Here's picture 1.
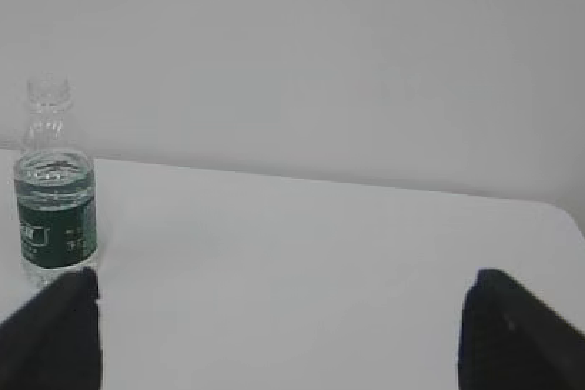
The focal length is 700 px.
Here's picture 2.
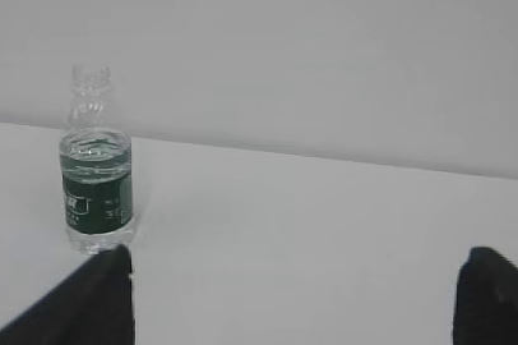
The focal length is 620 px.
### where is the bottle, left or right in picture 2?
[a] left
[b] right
[a]

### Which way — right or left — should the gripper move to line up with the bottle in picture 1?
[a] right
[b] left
[b]

